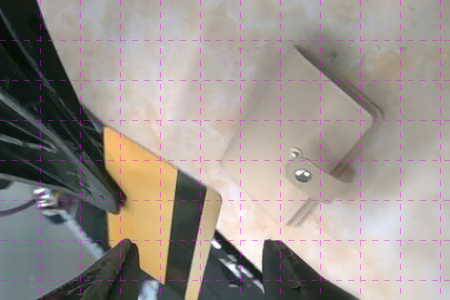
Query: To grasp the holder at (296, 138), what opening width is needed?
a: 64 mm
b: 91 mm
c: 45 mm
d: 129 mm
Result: b: 91 mm
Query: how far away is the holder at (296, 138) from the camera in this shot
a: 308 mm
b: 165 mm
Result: a: 308 mm
